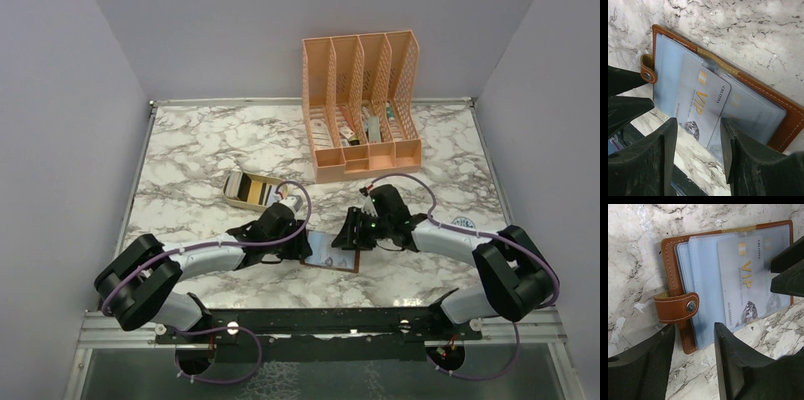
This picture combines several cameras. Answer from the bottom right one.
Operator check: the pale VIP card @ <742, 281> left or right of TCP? With respect to the fingers, the pale VIP card @ <742, 281> is located on the right.
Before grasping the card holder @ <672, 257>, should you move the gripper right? no
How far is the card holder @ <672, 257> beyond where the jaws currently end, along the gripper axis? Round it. Along the gripper's pointing direction, the card holder @ <672, 257> lies ahead of the fingertips by 3 centimeters.
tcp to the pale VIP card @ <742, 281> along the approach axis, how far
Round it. Counting only the direction the gripper points, the pale VIP card @ <742, 281> is ahead of the jaw tips by 5 centimeters.
